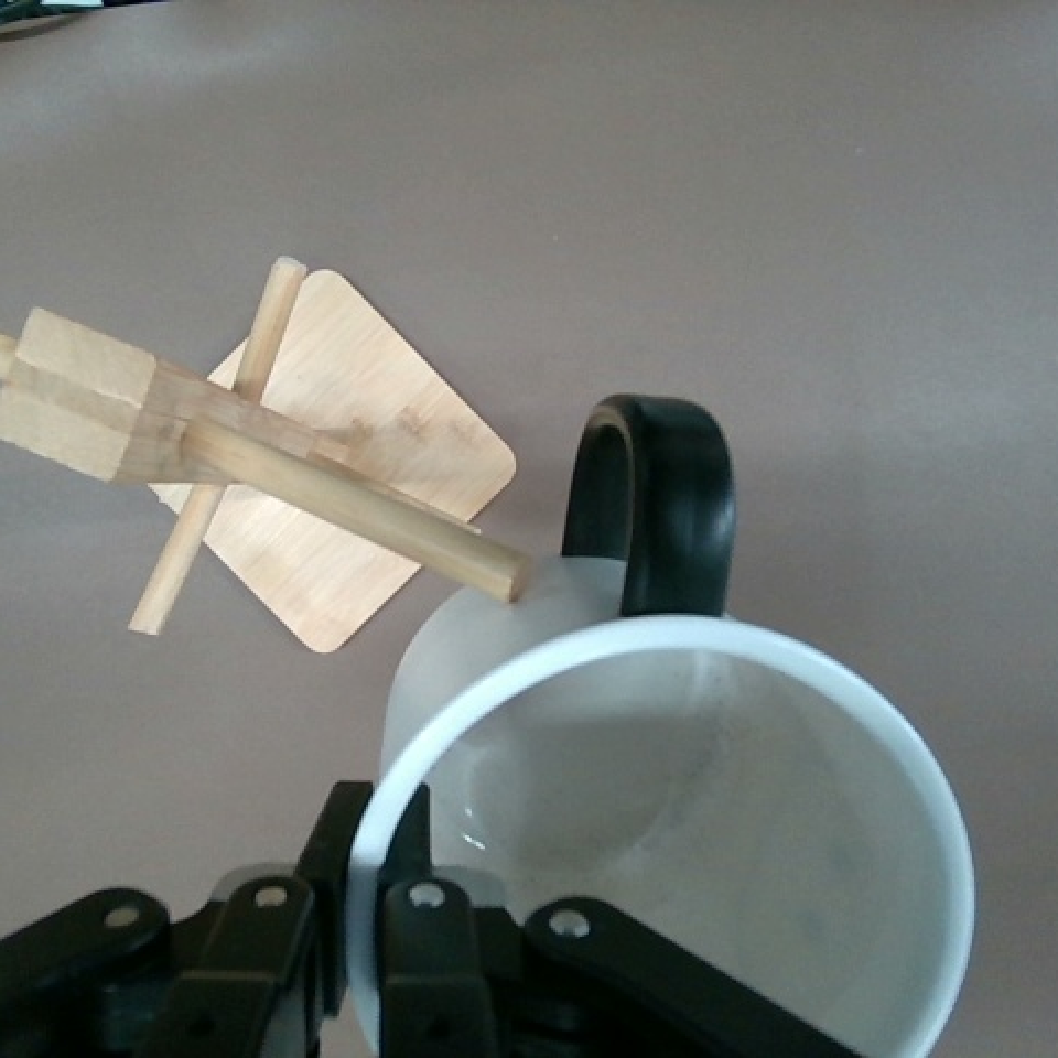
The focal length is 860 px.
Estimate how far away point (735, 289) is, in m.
0.483
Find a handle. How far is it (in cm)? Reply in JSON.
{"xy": [653, 483], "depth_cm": 12.3}
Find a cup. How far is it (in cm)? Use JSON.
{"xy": [620, 743], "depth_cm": 20.2}
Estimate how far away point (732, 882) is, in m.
0.183
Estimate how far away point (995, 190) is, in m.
0.478
